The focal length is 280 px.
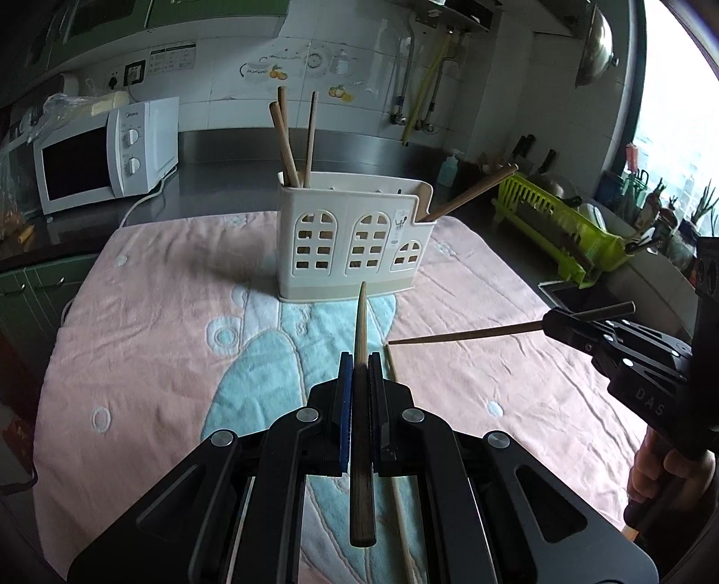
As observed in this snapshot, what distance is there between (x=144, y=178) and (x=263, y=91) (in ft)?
1.713

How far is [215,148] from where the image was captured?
787 mm

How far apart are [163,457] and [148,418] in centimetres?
4.0

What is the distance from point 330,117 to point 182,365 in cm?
98.7

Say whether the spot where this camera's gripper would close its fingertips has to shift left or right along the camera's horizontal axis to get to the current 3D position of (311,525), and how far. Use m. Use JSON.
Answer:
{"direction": "left", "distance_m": 0.038}

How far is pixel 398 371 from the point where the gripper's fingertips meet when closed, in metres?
0.165

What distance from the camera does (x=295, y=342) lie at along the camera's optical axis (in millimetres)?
286

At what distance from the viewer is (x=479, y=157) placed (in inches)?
40.31

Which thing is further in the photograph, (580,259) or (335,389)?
(580,259)

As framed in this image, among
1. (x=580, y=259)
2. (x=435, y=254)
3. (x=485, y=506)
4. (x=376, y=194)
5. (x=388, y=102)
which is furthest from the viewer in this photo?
(x=388, y=102)

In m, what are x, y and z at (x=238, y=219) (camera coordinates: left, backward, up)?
(0.230, -0.467, 0.131)

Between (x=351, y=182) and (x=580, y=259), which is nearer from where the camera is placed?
(x=351, y=182)

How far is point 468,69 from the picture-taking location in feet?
2.749

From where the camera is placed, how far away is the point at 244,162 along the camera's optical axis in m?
0.831

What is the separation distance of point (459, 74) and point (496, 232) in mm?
774

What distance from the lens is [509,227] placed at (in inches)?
31.77

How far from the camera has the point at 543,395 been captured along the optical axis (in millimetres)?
281

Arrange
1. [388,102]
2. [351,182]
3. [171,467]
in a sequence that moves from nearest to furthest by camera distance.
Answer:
1. [171,467]
2. [351,182]
3. [388,102]

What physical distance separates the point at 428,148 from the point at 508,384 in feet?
3.576

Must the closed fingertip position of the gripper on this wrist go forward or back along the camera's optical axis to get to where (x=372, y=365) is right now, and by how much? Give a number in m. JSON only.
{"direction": "back", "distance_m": 0.020}

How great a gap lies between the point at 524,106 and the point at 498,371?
3.912 ft

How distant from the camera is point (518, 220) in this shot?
72.9 cm

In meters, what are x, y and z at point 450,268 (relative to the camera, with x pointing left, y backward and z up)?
(-0.153, -0.467, 0.038)

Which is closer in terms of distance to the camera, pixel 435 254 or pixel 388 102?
pixel 435 254

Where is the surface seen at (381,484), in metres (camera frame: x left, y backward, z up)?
(-0.016, -0.185, -0.158)

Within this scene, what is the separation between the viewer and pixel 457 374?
0.954 feet

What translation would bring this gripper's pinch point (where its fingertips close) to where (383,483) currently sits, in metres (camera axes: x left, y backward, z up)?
(-0.017, -0.055, -0.123)
